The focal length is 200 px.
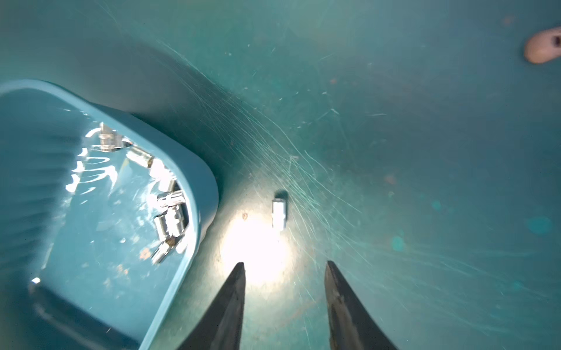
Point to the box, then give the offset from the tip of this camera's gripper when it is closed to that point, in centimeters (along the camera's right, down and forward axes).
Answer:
(60,242), offset (-22.2, 1.8, 10.4)

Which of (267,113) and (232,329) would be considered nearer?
(232,329)

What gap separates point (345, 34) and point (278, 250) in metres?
0.189

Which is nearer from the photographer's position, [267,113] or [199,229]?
[199,229]

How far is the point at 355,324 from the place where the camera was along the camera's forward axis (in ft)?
0.203

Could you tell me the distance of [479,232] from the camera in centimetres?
17.3

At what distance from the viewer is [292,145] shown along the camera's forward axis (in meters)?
0.178

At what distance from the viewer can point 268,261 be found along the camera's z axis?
18.8 centimetres

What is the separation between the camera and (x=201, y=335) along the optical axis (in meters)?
0.061

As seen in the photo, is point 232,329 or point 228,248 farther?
point 228,248

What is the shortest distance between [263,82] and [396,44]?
0.116 metres

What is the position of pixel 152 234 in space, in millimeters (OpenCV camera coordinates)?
(-124, 59, 192)

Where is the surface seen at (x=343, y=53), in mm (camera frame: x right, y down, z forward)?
(55, -93, 169)

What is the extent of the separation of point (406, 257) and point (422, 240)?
0.020 m

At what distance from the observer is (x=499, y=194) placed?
0.169m

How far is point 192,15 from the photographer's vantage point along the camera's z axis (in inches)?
6.87

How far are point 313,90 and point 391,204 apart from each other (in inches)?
4.64

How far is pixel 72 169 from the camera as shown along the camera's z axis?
186mm
